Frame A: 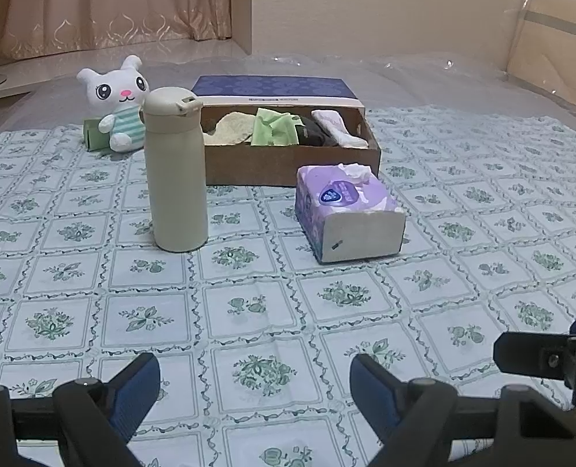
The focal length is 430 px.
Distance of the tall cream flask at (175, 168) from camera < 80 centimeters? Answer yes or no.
yes
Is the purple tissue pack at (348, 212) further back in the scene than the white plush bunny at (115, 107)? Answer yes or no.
no
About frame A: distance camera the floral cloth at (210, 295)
around 43.2 centimeters
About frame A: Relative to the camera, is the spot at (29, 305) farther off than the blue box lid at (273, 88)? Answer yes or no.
no
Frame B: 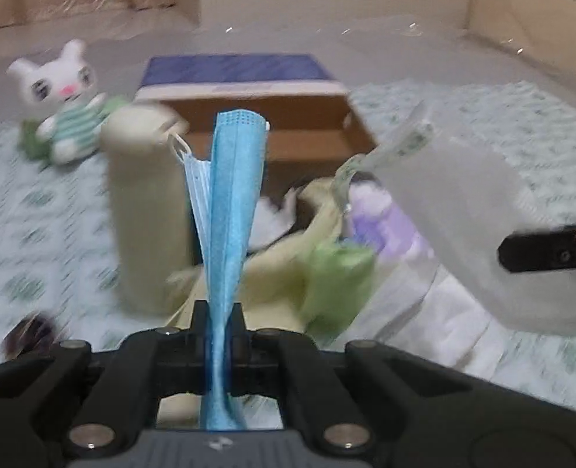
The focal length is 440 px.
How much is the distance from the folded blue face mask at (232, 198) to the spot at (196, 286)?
around 20.6 centimeters
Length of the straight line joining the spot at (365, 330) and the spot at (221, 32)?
around 118.2 centimeters
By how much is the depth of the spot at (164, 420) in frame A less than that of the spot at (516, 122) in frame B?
52.9 centimeters
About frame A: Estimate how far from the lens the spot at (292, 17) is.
around 149.3 centimeters
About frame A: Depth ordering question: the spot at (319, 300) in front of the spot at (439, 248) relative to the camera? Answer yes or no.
yes
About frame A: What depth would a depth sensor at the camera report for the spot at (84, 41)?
around 195.6 centimeters
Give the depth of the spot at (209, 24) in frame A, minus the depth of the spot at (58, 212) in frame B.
156.8 centimeters
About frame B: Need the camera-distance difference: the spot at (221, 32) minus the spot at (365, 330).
around 91.1 centimeters
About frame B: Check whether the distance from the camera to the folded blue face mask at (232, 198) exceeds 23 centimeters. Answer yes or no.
no
